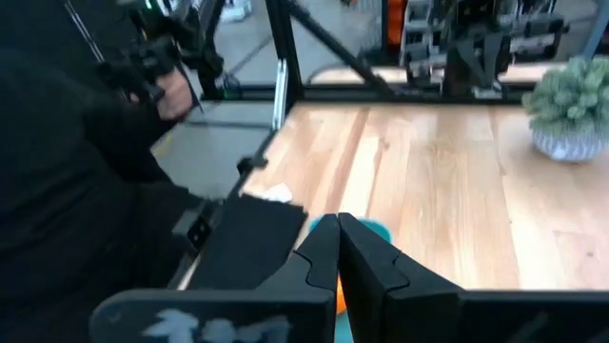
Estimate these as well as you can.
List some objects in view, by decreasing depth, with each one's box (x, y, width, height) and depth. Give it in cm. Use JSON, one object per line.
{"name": "white paper piece", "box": [260, 184, 32, 19], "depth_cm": 52.3}
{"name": "green potted succulent", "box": [522, 56, 87, 106], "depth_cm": 40.6}

